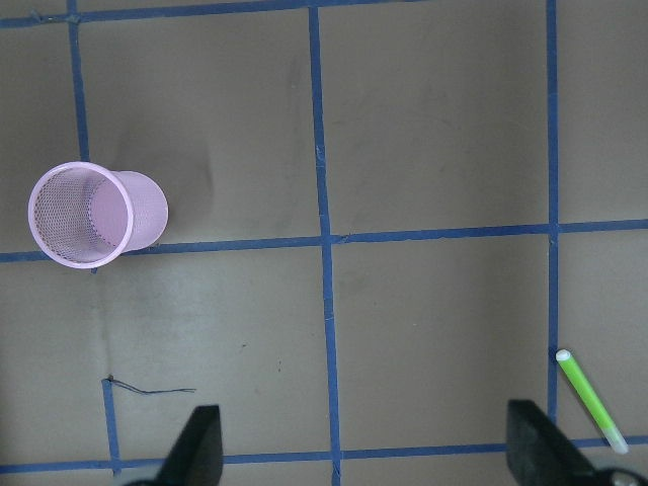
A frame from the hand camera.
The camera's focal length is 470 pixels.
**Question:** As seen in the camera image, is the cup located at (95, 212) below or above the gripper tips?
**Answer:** above

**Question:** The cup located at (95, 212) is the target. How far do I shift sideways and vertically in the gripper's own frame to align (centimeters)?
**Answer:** left by 25.4 centimeters and up by 5.3 centimeters

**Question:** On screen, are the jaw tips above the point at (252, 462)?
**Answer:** yes

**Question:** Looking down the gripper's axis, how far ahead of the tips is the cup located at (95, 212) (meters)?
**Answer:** approx. 0.339 meters

